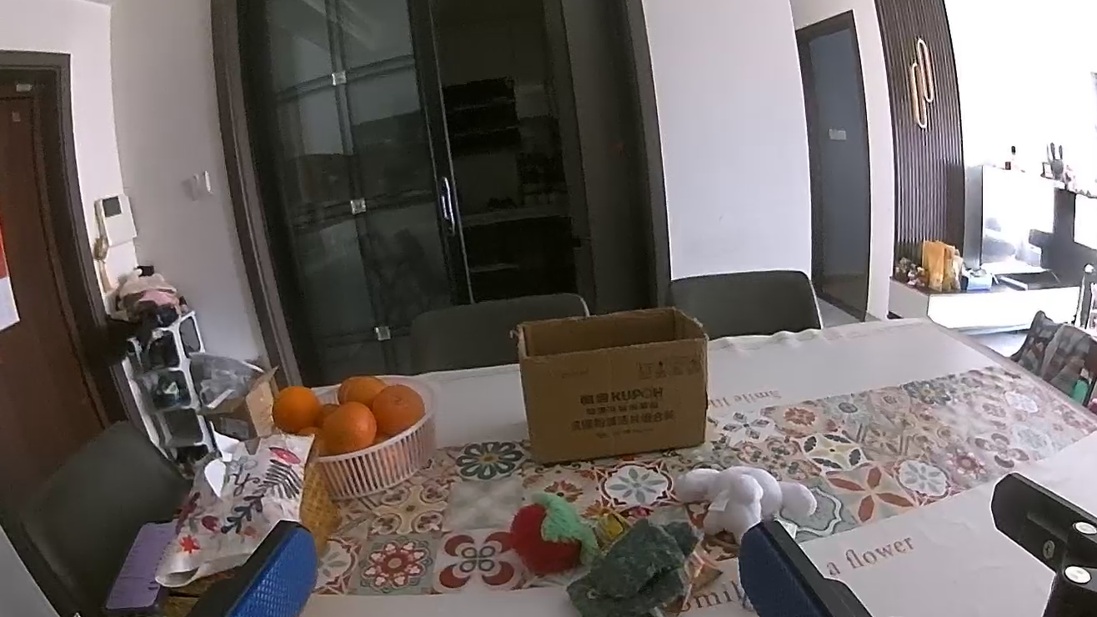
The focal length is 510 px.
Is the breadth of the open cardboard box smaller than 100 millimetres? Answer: no
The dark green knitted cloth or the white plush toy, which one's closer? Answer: dark green knitted cloth
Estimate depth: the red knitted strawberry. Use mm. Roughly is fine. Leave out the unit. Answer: 455
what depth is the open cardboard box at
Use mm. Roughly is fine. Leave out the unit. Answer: 612
